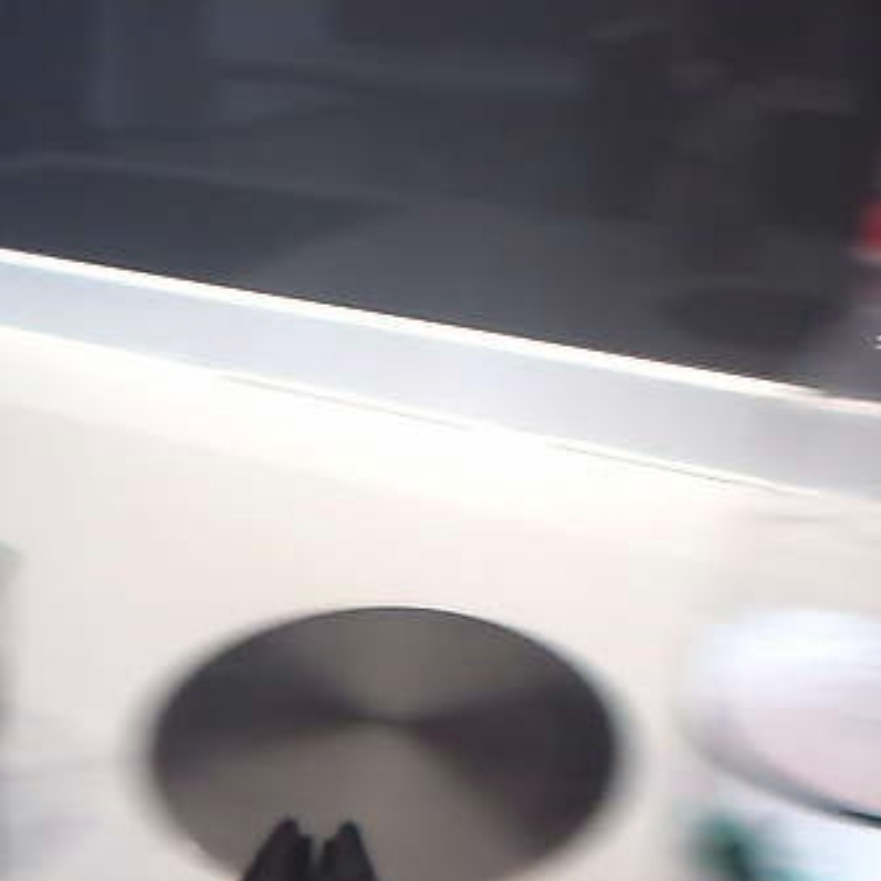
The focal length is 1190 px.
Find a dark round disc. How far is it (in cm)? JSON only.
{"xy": [439, 730], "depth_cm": 41.5}
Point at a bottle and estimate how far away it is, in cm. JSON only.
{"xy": [877, 806], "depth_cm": 18.2}
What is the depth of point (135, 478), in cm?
61.5
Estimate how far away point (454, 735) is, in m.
0.413
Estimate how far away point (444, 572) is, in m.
0.535
